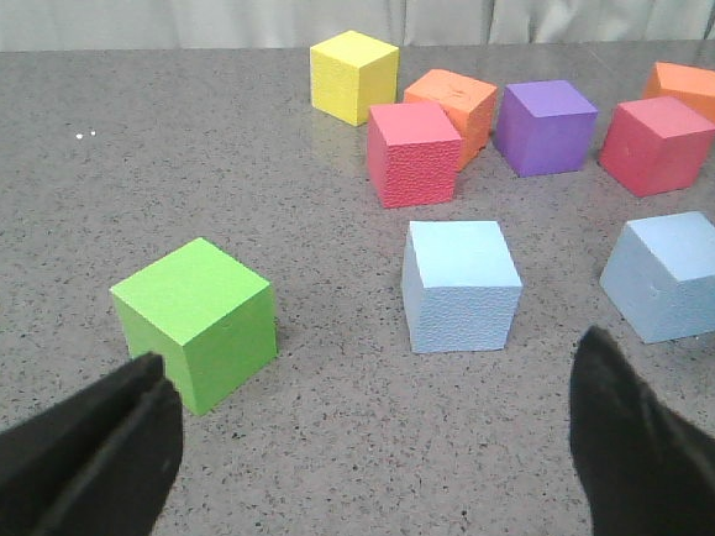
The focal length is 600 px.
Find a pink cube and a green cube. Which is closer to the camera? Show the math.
Pink cube: at (413, 138), depth ≈ 45.8 cm
Green cube: at (199, 309), depth ≈ 31.5 cm
Compare the depths: 31.5 < 45.8
Closer to the camera: green cube
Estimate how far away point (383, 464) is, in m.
0.325
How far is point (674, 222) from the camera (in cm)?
40.4
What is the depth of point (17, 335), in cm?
37.1
